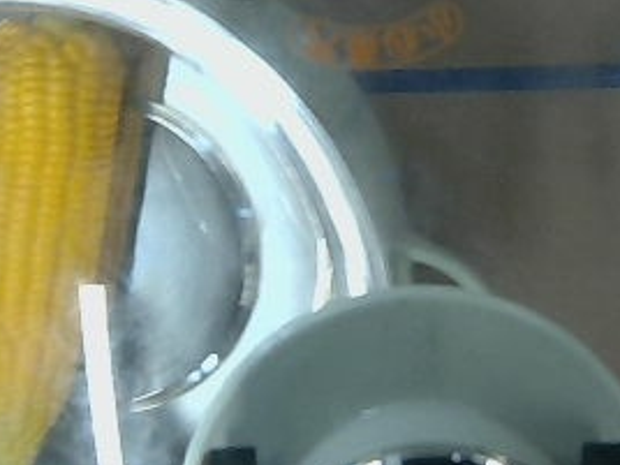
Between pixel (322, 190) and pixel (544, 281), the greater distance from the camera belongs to pixel (544, 281).
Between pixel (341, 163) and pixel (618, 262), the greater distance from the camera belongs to pixel (618, 262).
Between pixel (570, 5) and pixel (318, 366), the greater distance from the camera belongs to pixel (570, 5).
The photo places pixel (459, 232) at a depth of 45.8 cm.
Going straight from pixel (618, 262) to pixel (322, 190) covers 19.8 cm.
